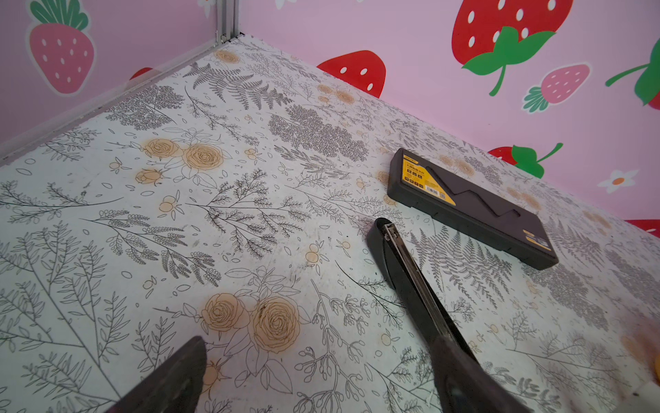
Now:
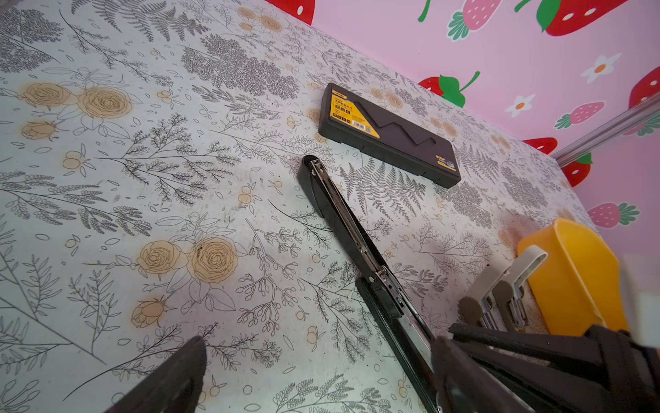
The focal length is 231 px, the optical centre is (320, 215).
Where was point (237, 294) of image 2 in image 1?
[296, 372]
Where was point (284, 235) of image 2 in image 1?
[351, 304]
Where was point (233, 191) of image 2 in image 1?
[301, 247]
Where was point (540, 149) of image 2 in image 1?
[652, 232]
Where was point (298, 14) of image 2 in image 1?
[368, 90]
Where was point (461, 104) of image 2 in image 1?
[539, 175]
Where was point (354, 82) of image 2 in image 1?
[421, 148]
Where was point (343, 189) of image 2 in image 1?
[415, 258]
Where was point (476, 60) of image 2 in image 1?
[557, 131]
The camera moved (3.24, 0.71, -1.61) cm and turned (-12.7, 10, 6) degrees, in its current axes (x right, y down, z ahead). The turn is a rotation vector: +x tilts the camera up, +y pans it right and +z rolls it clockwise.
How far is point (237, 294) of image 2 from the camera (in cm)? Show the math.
Same point in image 1: (296, 372)
Lens distortion: small, but non-square pixels can throw off triangulation
Depth ~ 19.8 cm
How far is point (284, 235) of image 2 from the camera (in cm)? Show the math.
Same point in image 1: (351, 304)
Lens distortion: small
Without the rotation = (351, 304) rotated by (12.7, -10, -6) degrees = (316, 247)
Parallax in x = 316 - 284 = 32 px
Pixels from centre = 316 - 320 = -4 px
Depth = (focal length * move right - pixels from centre * move ahead) / parallax = (231 * 3.24 - (-4) * (-1.61)) / 32 = (748.44 - 6.44) / 32 = 742 / 32 = 23.2 cm
